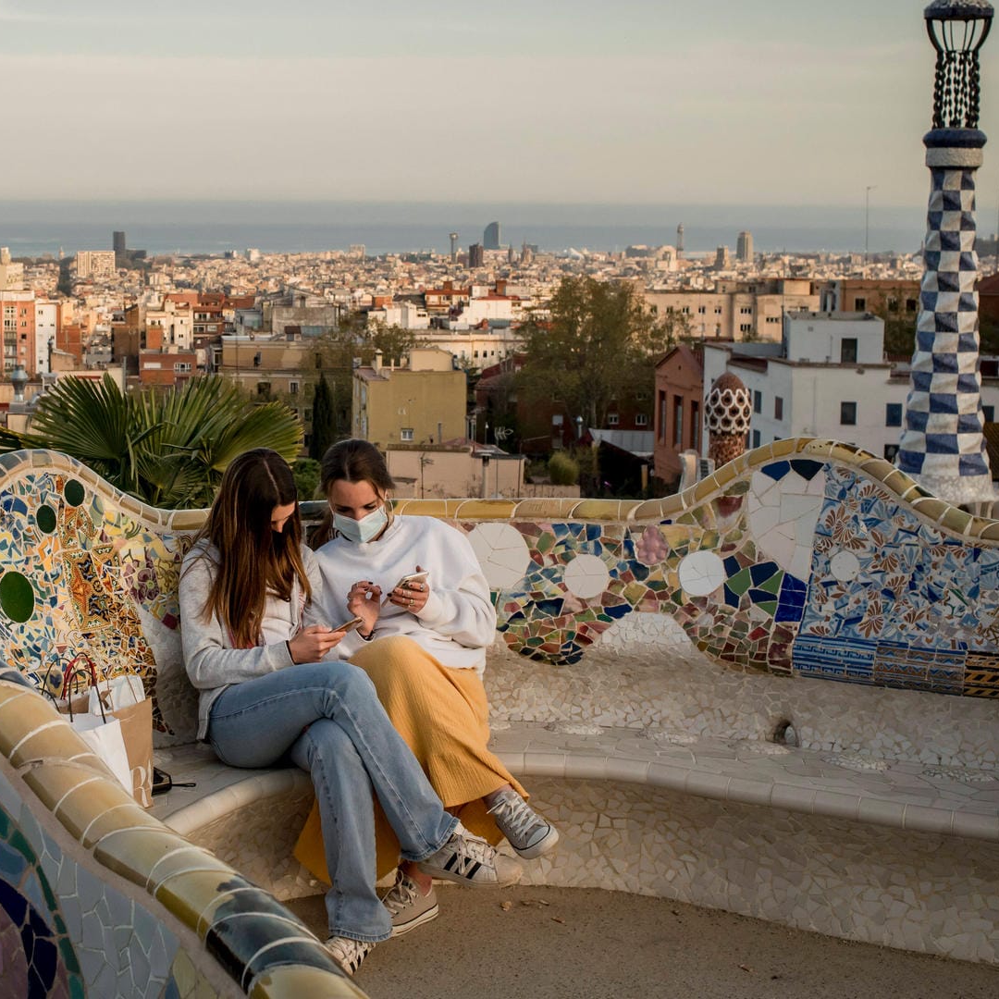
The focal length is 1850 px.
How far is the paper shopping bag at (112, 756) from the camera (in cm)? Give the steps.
Edges: (68, 715), (135, 793)
Actual size ≈ 21.2 cm
Size in the image = √((135 − 68)² + (793 − 715)²) = 103 px
Distance = focal length × actual size / size in the image = 1850 × 21.2 / 103 = 380.8 cm
